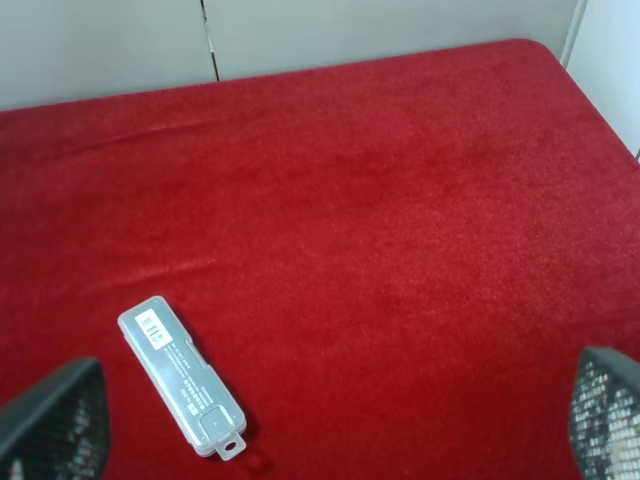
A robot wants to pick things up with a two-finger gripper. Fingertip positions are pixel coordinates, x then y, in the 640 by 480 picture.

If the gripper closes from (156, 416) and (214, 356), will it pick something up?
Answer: Yes

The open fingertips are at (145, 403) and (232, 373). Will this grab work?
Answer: Yes

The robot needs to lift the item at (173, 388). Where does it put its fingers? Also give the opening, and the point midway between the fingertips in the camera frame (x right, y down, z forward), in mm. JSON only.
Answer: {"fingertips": [[144, 404], [222, 357]], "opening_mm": 59, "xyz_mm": [-94, 95, 417]}

